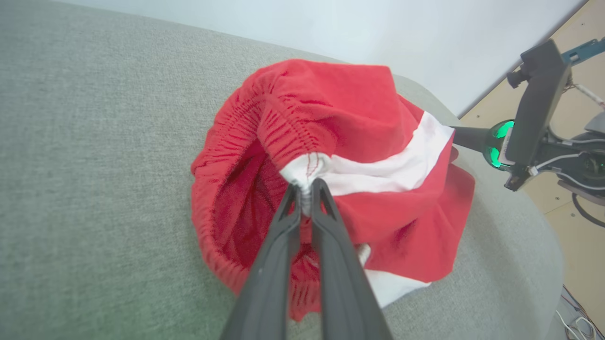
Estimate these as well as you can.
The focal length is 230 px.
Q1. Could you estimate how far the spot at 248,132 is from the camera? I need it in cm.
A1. Approximately 12.4 centimeters

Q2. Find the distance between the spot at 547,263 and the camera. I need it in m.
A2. Approximately 0.314 meters

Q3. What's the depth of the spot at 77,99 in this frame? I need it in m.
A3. Approximately 0.134 meters

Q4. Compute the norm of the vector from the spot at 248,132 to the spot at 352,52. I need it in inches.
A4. Approximately 23.5 inches

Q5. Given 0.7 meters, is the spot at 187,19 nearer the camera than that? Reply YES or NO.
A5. YES

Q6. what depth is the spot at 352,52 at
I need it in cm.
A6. Approximately 60.5 centimeters

